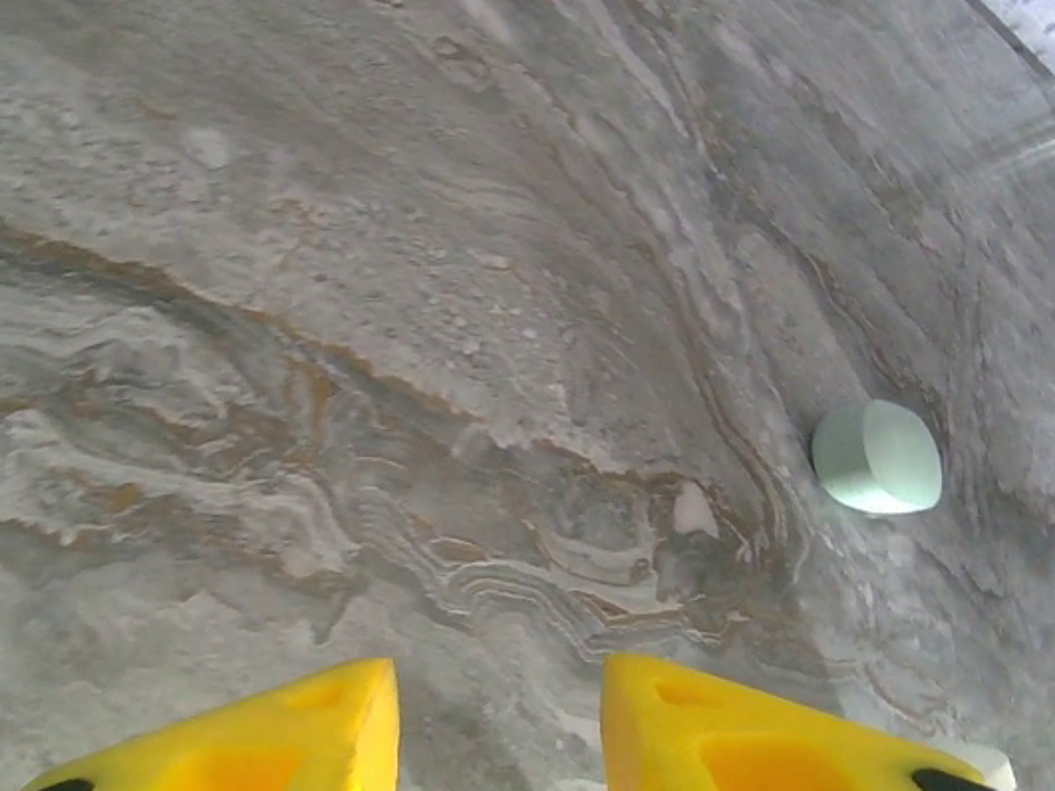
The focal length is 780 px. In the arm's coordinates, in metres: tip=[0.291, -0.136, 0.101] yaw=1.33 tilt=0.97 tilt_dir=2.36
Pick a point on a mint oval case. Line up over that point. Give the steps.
Mint oval case: pixel (875, 456)
Going straight down, the gripper lands at: (243, 690)
Offset right in the picture ≈ 0.217 m
Offset up in the picture ≈ 0.080 m
Picture right, in the arm's axes = (cos(yaw), sin(yaw)) = (cos(1.33), sin(1.33)) = (0.238, 0.971)
Picture up, in the arm's axes = (-sin(yaw), cos(yaw)) = (-0.971, 0.238)
Move = offset right × picture right + offset up × picture up = 0.217 × (0.238, 0.971) + 0.080 × (-0.971, 0.238) = (-0.026, 0.230) m
New position = tip + move = (0.291, -0.136) + (-0.026, 0.230) = (0.265, 0.094) m
Distance to move = √((-0.026)² + 0.230²) = 0.231 m
Lined up before the move (within 0.02 m)? 0.231 ≥ 0.02, so no
